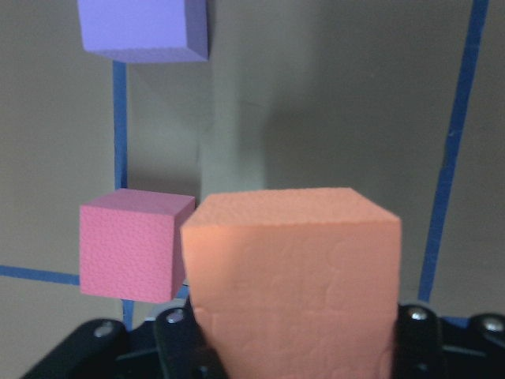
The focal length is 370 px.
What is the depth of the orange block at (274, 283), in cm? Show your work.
Real span ≈ 6.0 cm
Edges: (189, 283), (398, 283)
Span in the image = 398 - 189 = 209 px
Distance = focal length · real span / span in the image = 370 · 6.0 / 209 = 10.6 cm
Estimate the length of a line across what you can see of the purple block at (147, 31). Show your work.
Real span ≈ 7.5 cm
Edges: (81, 31), (206, 31)
Span in the image = 206 - 81 = 125 px
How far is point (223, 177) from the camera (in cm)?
27.7
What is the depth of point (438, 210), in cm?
27.1
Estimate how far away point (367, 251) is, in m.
0.101
